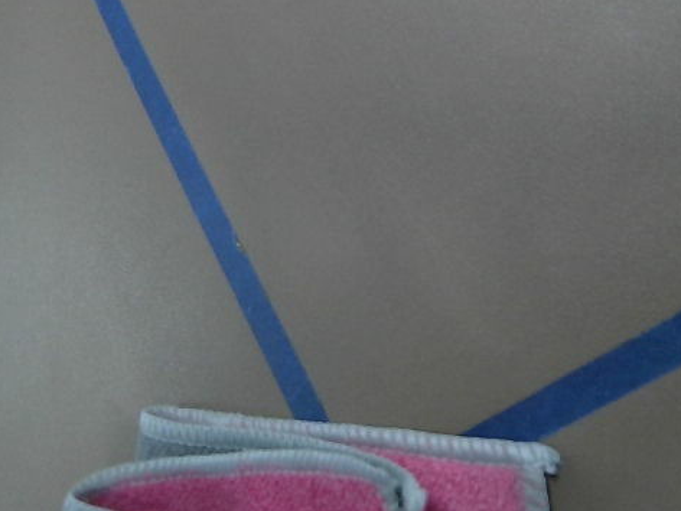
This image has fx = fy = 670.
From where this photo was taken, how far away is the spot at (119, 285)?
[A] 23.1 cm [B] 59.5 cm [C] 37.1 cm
A
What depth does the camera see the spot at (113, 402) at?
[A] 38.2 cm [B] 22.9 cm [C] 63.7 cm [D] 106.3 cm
B
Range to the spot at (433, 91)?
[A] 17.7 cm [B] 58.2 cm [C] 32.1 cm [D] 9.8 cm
A
